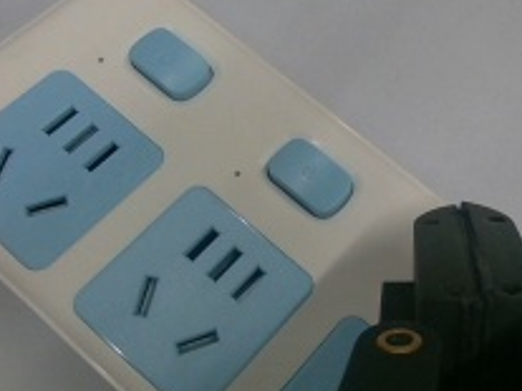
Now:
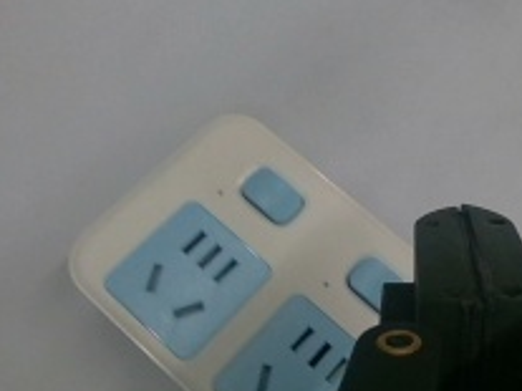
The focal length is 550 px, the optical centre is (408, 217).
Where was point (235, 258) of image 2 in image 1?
[116, 141]
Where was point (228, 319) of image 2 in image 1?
[100, 217]
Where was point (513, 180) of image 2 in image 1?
[493, 76]
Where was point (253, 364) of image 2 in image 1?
[132, 276]
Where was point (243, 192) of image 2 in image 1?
[132, 60]
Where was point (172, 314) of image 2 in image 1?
[23, 210]
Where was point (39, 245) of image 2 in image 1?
out of view
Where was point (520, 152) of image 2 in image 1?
[502, 44]
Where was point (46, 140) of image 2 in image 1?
out of view
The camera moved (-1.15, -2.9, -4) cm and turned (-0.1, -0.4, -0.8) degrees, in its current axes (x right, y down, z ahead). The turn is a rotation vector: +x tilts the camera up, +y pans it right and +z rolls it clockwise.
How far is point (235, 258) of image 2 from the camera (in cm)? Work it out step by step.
In image 1: (116, 141)
Lens distortion: small
Corrected for the turn = (116, 141) rotated by (0.1, 0.4, 0.8) degrees = (122, 136)
Disparity in y = 136 - 258 = -122 px
Pixels from centre = 136 - 217 = -81 px
Depth = (focal length × move down - pixels from centre × move ahead) / disparity = (550 × (-2.9) - (-81) × (-4)) / (-122) = (-1595 - 324) / (-122) = -1919 / (-122) = 15.7 cm
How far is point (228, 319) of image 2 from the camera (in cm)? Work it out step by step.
In image 1: (100, 217)
Lens distortion: small
Corrected for the turn = (100, 217) rotated by (0.1, 0.4, 0.8) degrees = (105, 212)
Disparity in x = 105 - 228 = -123 px
Pixels from centre = 105 - 408 = -303 px
Depth = (focal length × move right - pixels from centre × move ahead) / disparity = (550 × (-1.15) - (-303) × (-4)) / (-123) = (-632.5 - 1212) / (-123) = -1844.5 / (-123) = 15.0 cm
